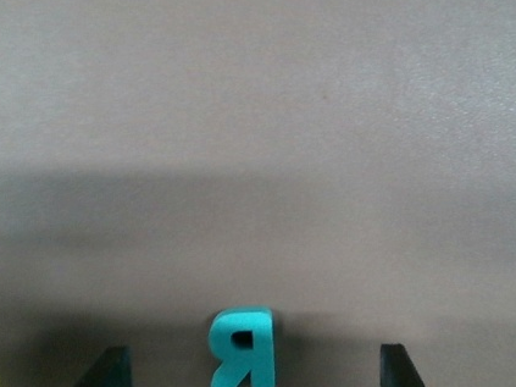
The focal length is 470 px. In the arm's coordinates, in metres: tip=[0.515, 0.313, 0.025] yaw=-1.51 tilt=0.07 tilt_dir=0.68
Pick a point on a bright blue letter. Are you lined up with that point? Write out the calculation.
Bright blue letter: at (242, 331)
Where the gripper would land: (260, 333)
Offset right in the image ≈ -0.008 m
Offset up in the image ≈ -0.002 m
Image right, in the arm's axes = (cos(yaw), sin(yaw)) = (cos(-1.51), sin(-1.51)) = (0.061, -0.998)
Image up, in the arm's axes = (-sin(yaw), cos(yaw)) = (0.998, 0.061)
Move = offset right × image right + offset up × image up = -0.008 × (0.061, -0.998) + (-0.002) × (0.998, 0.061) = (-0.002, 0.008) m
Target = tip + move = (0.515, 0.313) + (-0.002, 0.008) = (0.513, 0.321) m
Length of the move = √((-0.002)² + 0.008²) = 0.008 m
Lined up (within 0.02 m)? 0.008 < 0.02, so yes
